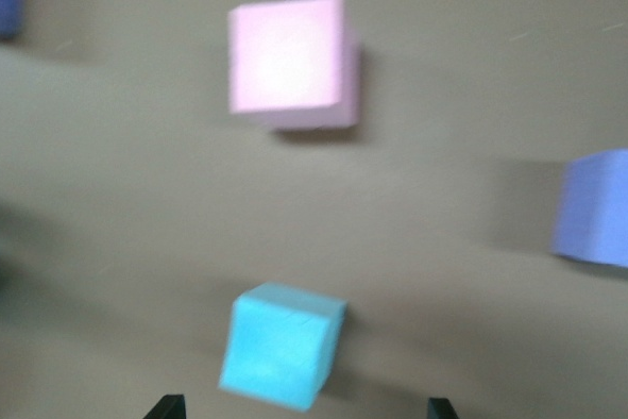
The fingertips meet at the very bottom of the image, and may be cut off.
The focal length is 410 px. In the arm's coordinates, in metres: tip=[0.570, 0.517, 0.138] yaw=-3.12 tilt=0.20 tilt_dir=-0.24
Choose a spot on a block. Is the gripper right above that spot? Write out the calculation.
Block: at (284, 334)
Going straight down, the gripper lands at: (359, 323)
Gap right in the image ≈ -0.039 m
Gap up in the image ≈ 0.007 m, after correcting for the viewing angle (in raw pixels, the point is below the landing spot)
Image right, in the arm's axes = (cos(yaw), sin(yaw)) = (cos(-3.12), sin(-3.12)) = (-1.000, -0.022)
Image up, in the arm's axes = (-sin(yaw), cos(yaw)) = (0.022, -1.000)
Move = gap right × image right + gap up × image up = -0.039 × (-1.000, -0.022) + 0.007 × (0.022, -1.000) = (0.039, -0.006) m
New position = tip + move = (0.570, 0.517) + (0.039, -0.006) = (0.609, 0.511) m
Length of the move = √(0.039² + (-0.006)²) = 0.039 m
Lined up (within 0.02 m)? 0.039 ≥ 0.02, so no
